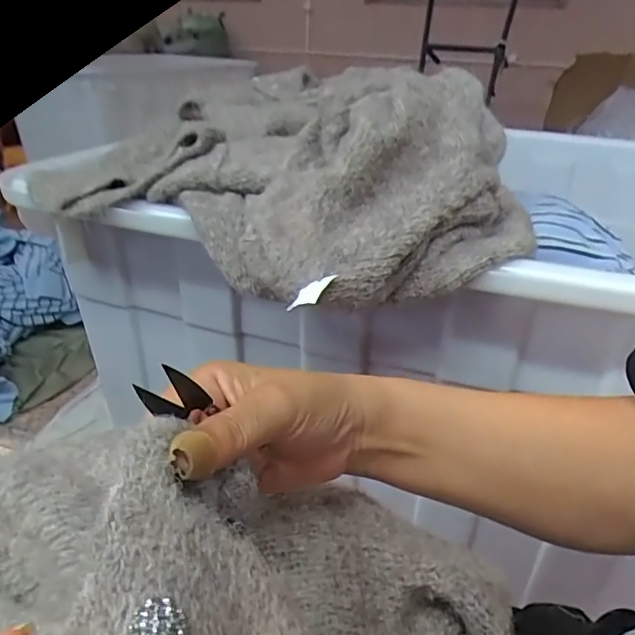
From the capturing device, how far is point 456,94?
1.535ft

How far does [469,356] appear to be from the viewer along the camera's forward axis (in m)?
0.529

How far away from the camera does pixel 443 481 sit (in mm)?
304

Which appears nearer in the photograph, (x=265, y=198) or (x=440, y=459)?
(x=440, y=459)

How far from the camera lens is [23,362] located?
5.286 ft

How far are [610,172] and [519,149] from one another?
17.6cm

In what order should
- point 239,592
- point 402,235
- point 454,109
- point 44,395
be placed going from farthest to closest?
1. point 44,395
2. point 454,109
3. point 402,235
4. point 239,592

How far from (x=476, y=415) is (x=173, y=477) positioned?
0.174 metres

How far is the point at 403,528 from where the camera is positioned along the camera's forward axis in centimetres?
31.9

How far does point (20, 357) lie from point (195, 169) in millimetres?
1388

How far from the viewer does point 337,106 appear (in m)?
0.472

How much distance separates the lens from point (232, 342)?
0.615 meters

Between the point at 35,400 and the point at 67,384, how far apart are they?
8.7 centimetres

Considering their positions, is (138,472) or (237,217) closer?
(138,472)

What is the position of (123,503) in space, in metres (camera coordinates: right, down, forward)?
(-0.064, 0.061, 0.180)

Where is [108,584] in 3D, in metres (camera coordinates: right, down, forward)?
(-0.061, 0.078, 0.160)

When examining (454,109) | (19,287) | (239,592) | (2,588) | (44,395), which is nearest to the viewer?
(239,592)

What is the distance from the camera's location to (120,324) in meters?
0.671

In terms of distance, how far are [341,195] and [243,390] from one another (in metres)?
0.201

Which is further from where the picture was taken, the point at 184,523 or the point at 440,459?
the point at 440,459

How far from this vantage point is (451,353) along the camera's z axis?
21.00 inches

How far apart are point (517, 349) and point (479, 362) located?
0.124 feet

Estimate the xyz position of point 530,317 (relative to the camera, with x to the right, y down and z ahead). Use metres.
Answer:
(0.191, 0.000, 0.492)
